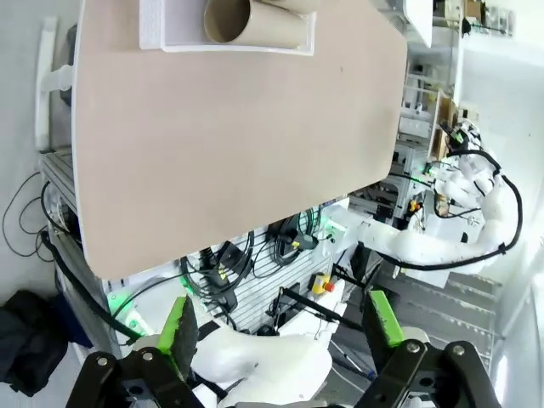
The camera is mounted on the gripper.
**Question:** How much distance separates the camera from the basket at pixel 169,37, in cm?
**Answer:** Roughly 34.5cm from the viewpoint.

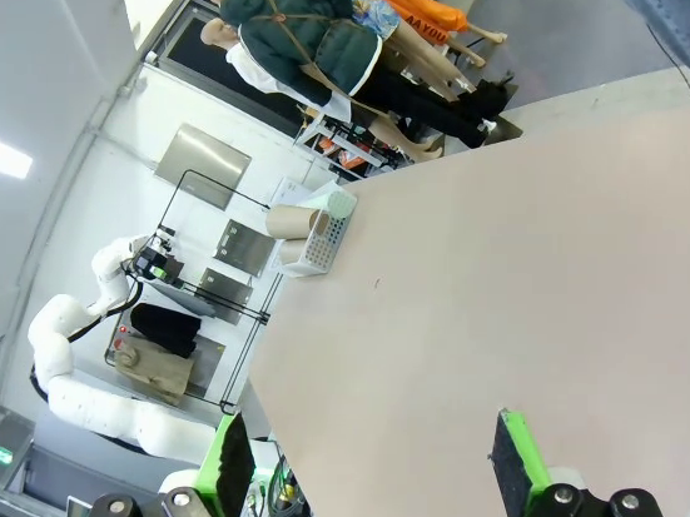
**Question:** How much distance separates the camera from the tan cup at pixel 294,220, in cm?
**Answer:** Roughly 101.3cm from the viewpoint.

